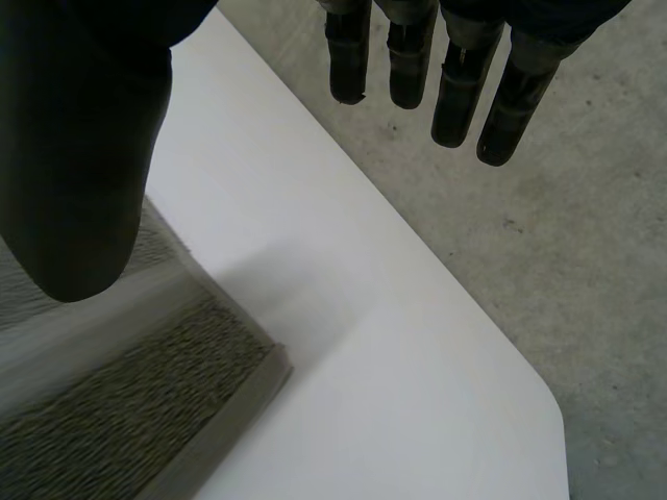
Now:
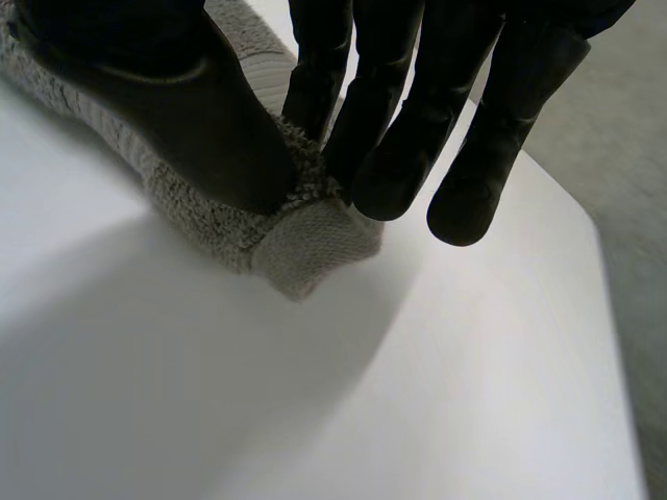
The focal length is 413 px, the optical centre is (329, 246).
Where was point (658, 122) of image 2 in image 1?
[626, 325]
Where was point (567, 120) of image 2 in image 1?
[540, 305]
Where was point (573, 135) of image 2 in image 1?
[545, 320]
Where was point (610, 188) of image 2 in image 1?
[579, 375]
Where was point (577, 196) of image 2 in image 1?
[547, 377]
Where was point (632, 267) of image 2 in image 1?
[598, 455]
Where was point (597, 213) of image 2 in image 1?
[566, 396]
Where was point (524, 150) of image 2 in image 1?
[497, 324]
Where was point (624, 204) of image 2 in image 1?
[592, 394]
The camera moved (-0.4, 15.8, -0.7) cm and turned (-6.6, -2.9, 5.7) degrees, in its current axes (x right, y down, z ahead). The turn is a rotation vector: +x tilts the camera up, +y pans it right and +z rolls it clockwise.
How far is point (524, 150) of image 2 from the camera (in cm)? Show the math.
Match in image 1: (497, 324)
Lens distortion: small
With the camera's turn undone = (497, 324) rotated by (6.6, 2.9, -5.7) degrees = (524, 259)
Parallax in y = 259 - 150 = 109 px
Pixels from centre = 259 - 246 = 13 px
Depth = (focal length * move down - pixels from centre * move ahead) / parallax = (413 * 15.8 - 13 * (-0.7)) / 109 = (6525.4 - (-9.1)) / 109 = 6534.5 / 109 = 59.9 cm
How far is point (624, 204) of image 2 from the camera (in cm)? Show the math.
Match in image 1: (592, 394)
Lens distortion: small
With the camera's turn undone = (592, 394) rotated by (6.6, 2.9, -5.7) degrees = (625, 319)
Parallax in y = 319 - 204 = 115 px
Pixels from centre = 319 - 246 = 73 px
Depth = (focal length * move down - pixels from centre * move ahead) / parallax = (413 * 15.8 - 73 * (-0.7)) / 115 = (6525.4 - (-51.1)) / 115 = 6576.5 / 115 = 57.2 cm
